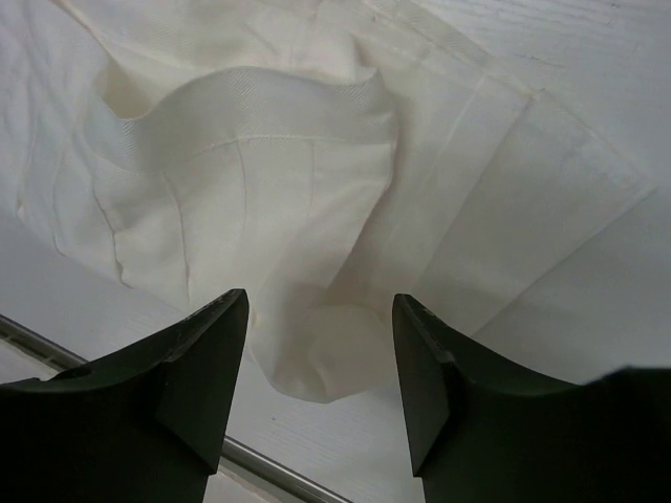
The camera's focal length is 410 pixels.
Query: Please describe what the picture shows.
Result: The picture shows a rumpled piece of off-white fabric with stitched seams lying on a pale surface, with two dark gripper fingers at the lower edge and a metallic strip running diagonally at the lower left.
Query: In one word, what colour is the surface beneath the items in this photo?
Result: White
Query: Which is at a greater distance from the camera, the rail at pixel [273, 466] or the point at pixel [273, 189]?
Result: rail
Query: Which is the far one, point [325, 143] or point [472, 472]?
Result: point [325, 143]
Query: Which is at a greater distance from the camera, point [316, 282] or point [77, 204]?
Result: point [77, 204]
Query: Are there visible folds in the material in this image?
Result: Yes, there are visible folds.
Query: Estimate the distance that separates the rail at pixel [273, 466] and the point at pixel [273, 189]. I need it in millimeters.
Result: 219
